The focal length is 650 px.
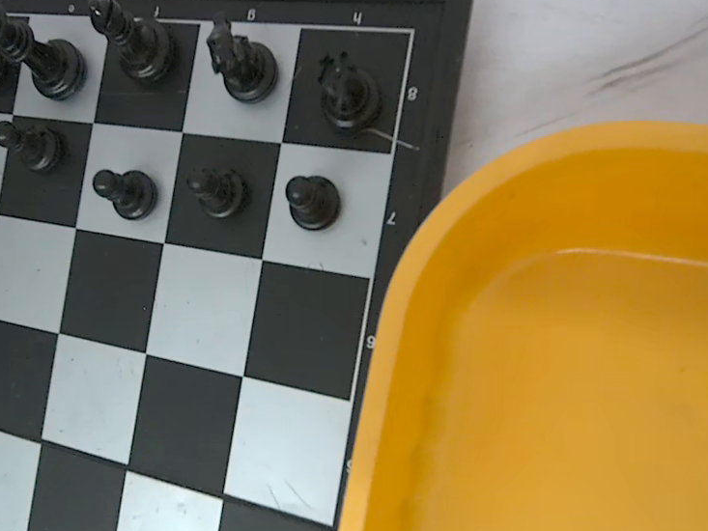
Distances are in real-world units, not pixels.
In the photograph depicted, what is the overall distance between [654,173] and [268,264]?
0.107m

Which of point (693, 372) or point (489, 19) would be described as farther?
point (489, 19)

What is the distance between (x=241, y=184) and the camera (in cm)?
20.4

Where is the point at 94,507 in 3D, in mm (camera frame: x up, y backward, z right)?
(-77, -207, -89)

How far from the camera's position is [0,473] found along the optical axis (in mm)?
215

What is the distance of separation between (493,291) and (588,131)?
6.8 cm

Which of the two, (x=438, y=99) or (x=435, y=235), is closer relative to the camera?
(x=435, y=235)

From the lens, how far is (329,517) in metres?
0.193

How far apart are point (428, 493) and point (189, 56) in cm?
15.4

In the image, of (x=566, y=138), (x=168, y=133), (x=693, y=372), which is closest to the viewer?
(x=566, y=138)

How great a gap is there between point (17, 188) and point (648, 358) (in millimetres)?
215

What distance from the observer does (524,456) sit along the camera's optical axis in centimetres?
20.0

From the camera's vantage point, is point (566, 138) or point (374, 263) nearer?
point (566, 138)

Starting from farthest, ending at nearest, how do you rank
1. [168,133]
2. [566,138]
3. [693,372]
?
[168,133] → [693,372] → [566,138]

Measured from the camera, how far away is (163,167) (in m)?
0.215

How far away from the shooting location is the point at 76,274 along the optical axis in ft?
0.712

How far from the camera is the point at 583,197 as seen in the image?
17.2 cm

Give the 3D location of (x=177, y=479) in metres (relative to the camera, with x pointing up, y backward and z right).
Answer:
(-0.066, -0.203, -0.059)

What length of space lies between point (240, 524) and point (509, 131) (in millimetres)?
143

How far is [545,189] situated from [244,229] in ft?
0.302

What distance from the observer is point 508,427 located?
0.202 metres

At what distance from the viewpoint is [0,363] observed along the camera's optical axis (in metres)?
0.220

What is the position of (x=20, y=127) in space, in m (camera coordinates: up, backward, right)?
(0.043, -0.206, -0.112)
